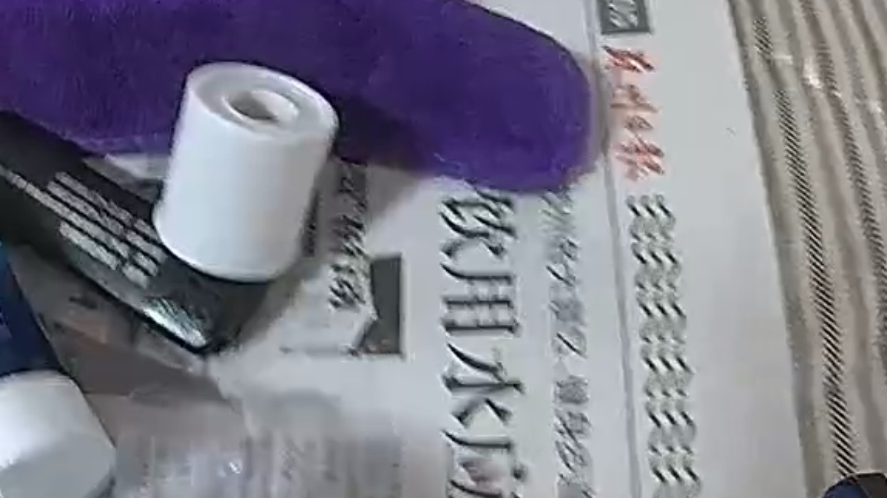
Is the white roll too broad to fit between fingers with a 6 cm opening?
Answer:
nope
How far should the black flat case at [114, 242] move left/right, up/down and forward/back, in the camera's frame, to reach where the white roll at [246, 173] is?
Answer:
3.0 cm to the right / 1.3 cm up / 1.4 cm back
